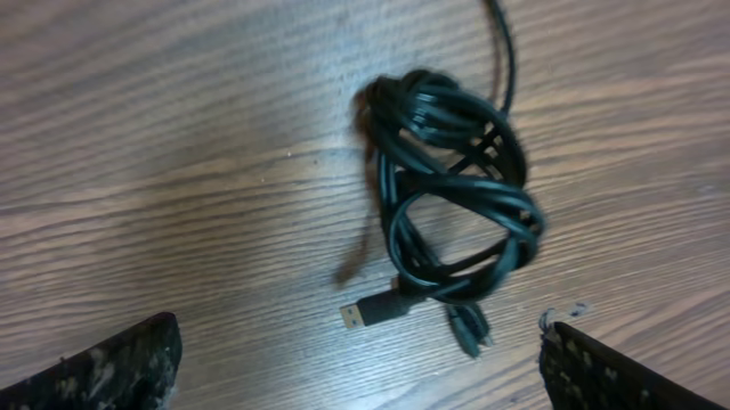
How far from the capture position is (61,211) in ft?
0.604

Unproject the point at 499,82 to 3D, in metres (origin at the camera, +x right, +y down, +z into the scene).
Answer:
(0.075, -0.070, 0.209)

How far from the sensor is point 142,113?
0.597 feet

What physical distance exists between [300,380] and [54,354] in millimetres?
133

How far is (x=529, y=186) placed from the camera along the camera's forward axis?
0.740 feet

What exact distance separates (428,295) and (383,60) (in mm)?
123

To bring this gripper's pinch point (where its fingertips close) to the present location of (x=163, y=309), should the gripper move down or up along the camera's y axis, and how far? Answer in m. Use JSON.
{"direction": "down", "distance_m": 0.023}

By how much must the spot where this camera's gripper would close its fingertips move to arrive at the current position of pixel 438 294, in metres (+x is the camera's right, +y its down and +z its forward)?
(0.035, 0.009, 0.081)

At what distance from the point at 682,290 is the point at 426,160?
0.238 meters

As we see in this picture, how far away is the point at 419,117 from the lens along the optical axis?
169 millimetres

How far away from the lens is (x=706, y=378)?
284mm

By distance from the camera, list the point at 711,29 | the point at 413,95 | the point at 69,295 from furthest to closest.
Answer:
the point at 711,29 → the point at 69,295 → the point at 413,95

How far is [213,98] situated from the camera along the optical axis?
0.186 metres

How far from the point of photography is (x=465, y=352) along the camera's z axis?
0.238m

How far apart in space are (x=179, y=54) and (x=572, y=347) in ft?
0.653

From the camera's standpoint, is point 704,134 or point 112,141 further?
point 704,134

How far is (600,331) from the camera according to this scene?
25.7 cm

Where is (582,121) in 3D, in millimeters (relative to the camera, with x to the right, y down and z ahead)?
(131, -51, 223)

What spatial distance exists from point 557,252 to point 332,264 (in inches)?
5.70

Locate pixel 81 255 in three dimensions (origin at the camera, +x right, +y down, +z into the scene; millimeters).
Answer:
(-147, 26, 190)

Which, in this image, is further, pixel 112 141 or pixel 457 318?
pixel 457 318

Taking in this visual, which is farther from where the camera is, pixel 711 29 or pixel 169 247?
pixel 711 29

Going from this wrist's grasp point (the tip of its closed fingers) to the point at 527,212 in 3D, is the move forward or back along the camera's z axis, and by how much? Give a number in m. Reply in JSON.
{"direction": "forward", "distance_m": 0.052}

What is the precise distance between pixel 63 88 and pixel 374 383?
0.233 metres

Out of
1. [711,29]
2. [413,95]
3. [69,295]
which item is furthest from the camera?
[711,29]

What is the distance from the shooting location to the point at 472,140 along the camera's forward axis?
0.187m

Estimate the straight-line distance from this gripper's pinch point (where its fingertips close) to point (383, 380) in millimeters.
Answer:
161
